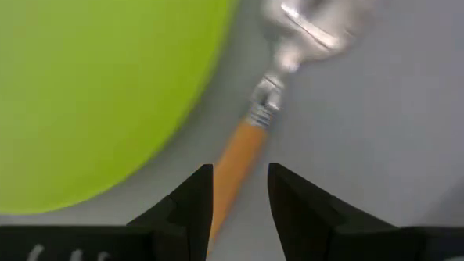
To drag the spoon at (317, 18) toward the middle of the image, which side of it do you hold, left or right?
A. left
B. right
A
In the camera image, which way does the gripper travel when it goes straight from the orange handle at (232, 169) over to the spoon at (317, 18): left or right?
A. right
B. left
A
